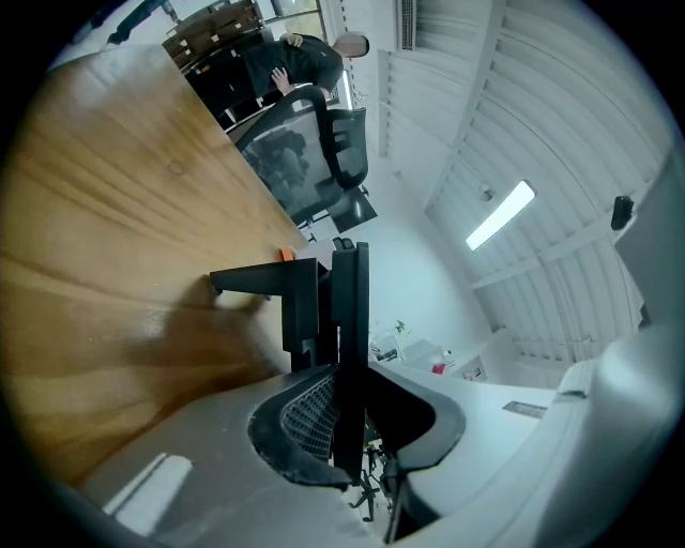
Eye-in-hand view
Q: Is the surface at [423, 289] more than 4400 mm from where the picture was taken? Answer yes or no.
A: no
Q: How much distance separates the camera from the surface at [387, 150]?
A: Relative to the camera, the surface at [387, 150] sits at a depth of 284.7 cm.
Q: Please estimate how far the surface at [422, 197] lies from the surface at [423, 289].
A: The surface at [423, 289] lies at a distance from the surface at [422, 197] of about 169.1 cm.
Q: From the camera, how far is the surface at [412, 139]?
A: The surface at [412, 139] is at a depth of 207.3 cm.
